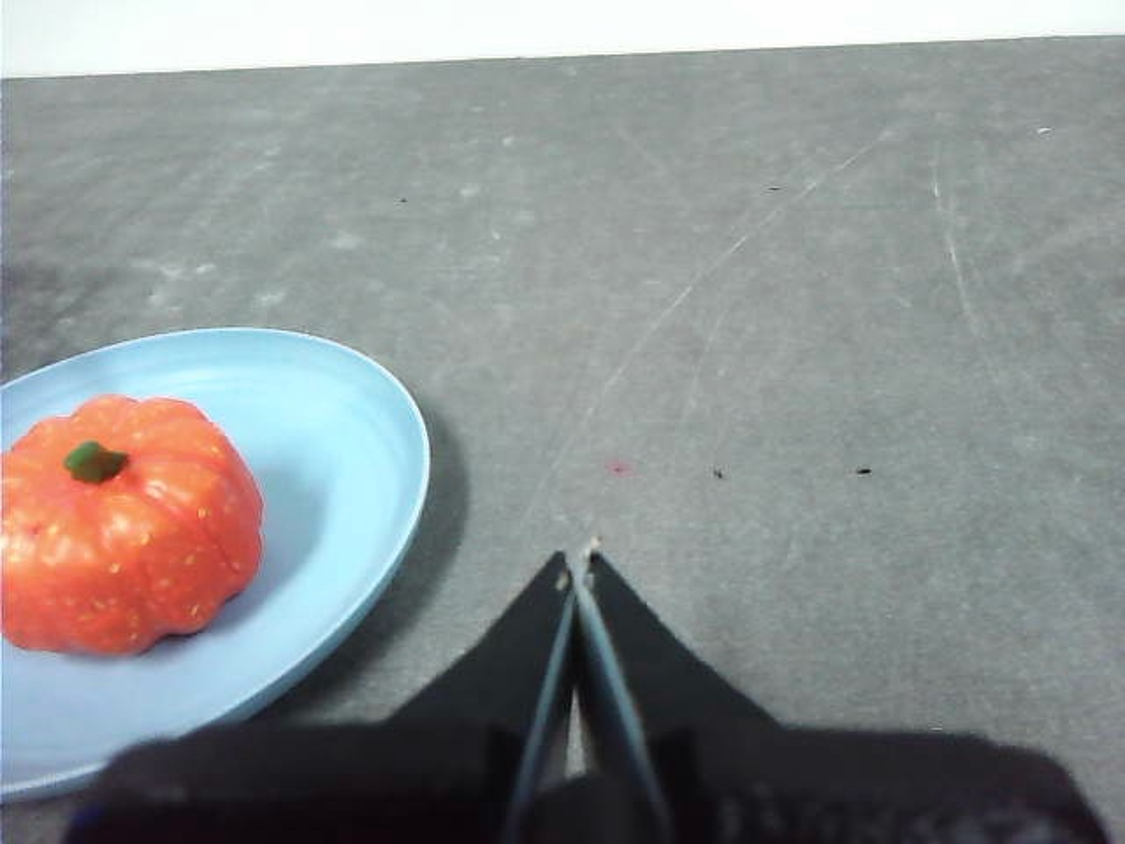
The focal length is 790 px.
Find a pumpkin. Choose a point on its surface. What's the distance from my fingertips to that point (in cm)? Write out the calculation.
Where the fingertips would meet: pixel (575, 572), depth ~ 13.4 cm
Pumpkin: pixel (130, 500), depth ~ 21.4 cm
Forward = object depth - fingertip depth = 21.4 - 13.4 = 8.0 cm
Right of the fingertips ~ -12.0 cm
Down from the fingertips ~ -0.4 cm
Distance = sqrt(forward**2 + right**2 + down**2) = sqrt(8.0**2 + (-12.0)**2 + (-0.4)**2) = 14.4 cm
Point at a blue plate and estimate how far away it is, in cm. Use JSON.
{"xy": [326, 429], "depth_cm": 31.5}
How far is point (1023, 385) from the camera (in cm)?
32.2
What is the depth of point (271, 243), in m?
0.449
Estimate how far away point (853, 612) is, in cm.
24.4
